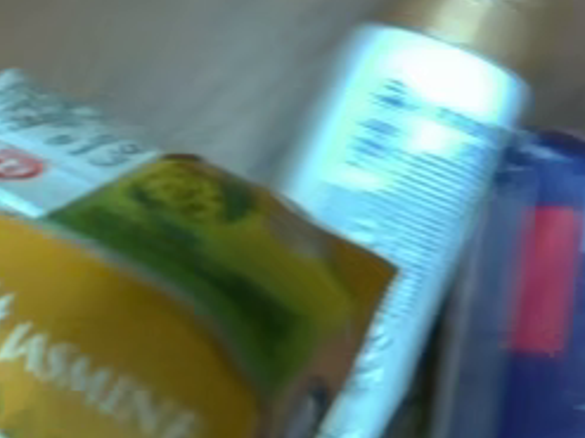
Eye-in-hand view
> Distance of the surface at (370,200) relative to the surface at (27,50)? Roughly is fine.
142 millimeters
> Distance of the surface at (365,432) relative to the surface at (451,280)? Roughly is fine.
51 millimeters
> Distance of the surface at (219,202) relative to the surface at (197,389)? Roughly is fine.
23 millimeters
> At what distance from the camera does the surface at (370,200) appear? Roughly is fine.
222 millimeters
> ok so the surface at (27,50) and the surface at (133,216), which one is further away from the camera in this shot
the surface at (27,50)
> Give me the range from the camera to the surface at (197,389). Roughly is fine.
60 millimeters
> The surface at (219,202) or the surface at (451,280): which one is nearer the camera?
the surface at (219,202)
